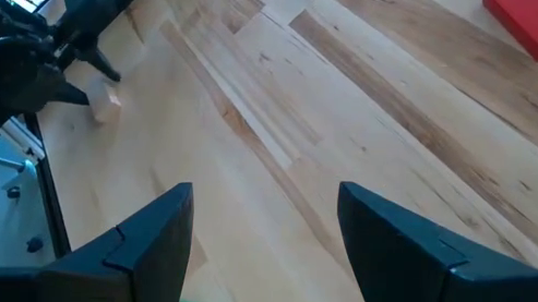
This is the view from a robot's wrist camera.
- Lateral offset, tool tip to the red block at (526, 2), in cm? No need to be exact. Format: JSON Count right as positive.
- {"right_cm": 18}
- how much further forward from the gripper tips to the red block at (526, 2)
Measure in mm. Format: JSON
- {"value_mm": 155}
